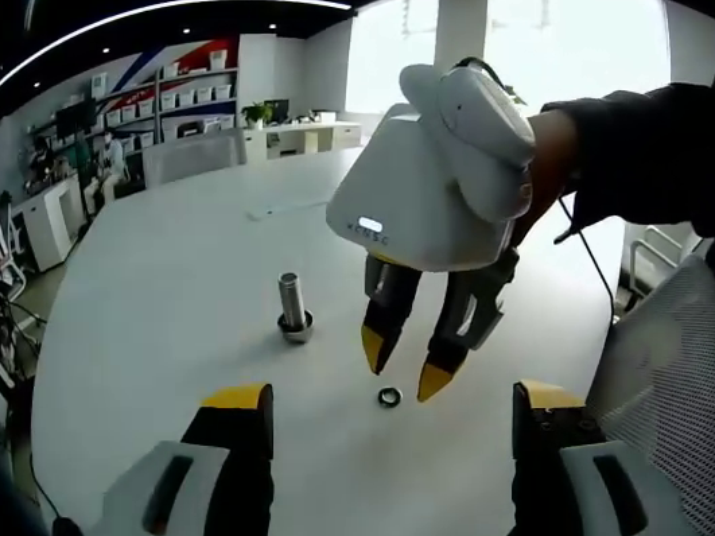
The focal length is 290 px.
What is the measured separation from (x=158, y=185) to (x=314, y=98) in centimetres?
463.9

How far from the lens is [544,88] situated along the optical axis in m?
1.85

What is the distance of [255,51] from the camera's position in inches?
147.09

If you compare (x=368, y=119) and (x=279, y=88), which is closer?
(x=368, y=119)

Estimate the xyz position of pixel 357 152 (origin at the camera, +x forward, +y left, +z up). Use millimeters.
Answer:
(1184, 7, 505)

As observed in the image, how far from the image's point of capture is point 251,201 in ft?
2.05

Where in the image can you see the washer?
[391,397]

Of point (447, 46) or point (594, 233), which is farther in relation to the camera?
point (447, 46)

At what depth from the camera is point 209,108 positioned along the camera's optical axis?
12.179 ft

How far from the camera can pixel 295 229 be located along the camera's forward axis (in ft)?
1.62

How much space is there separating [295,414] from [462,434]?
0.13 metres

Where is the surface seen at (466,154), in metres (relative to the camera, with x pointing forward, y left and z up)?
(0.074, -0.031, 0.033)

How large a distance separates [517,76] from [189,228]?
3.01m

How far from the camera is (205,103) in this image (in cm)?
361.5

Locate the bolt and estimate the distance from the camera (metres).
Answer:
(292, 309), 0.253 metres

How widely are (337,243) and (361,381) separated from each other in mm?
260

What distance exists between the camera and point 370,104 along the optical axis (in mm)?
3657

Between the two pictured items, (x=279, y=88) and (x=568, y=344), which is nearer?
(x=568, y=344)

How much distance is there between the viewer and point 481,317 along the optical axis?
0.482 feet
